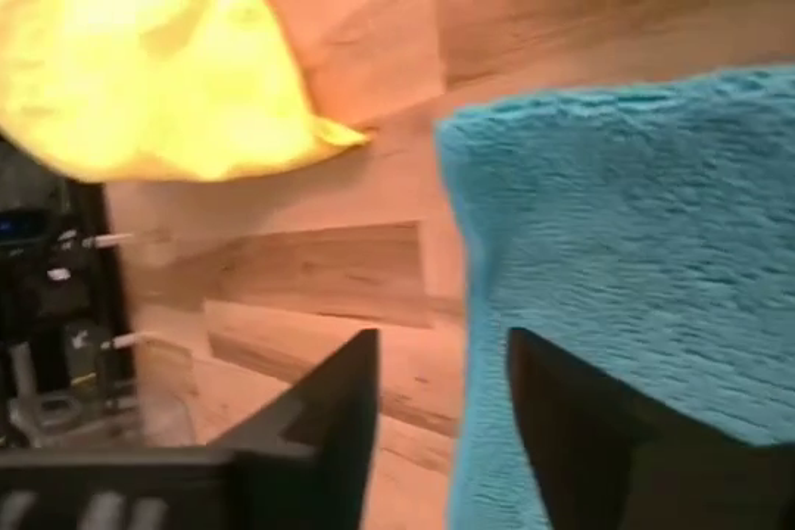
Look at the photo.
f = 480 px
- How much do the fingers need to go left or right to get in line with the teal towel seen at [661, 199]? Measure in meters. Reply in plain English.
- It's 0.057 meters to the right.
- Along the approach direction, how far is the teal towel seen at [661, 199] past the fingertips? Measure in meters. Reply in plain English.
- About 0.027 meters.
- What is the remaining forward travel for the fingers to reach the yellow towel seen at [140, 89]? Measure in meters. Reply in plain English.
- Looks like 0.169 meters.
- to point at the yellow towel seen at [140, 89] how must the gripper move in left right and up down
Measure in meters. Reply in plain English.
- Slide 0.148 meters to the left and 0.056 meters up.
